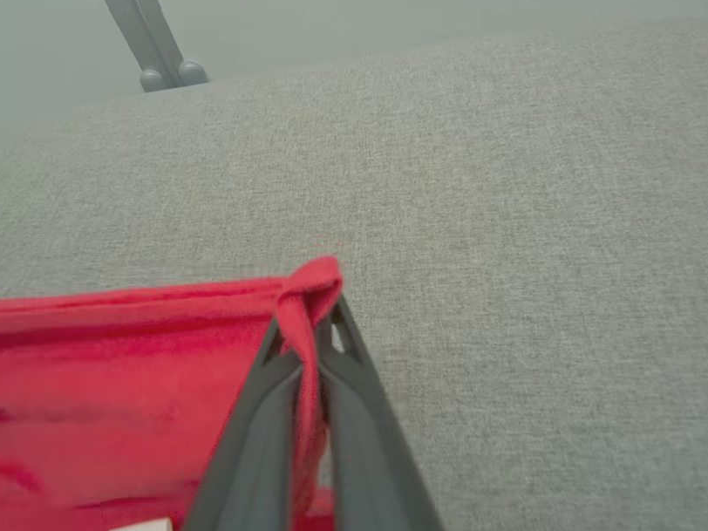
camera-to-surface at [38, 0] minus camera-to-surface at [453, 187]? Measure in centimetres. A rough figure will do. 32 centimetres
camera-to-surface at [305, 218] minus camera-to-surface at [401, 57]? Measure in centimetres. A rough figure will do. -10 centimetres
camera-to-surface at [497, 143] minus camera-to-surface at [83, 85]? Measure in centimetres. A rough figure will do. -41 centimetres
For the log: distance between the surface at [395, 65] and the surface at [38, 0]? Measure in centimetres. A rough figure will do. 58 centimetres
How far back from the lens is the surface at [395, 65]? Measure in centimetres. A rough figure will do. 31 centimetres
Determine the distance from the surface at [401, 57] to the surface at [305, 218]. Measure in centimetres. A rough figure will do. 18 centimetres
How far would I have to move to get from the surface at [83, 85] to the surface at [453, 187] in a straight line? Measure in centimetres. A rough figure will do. 70 centimetres
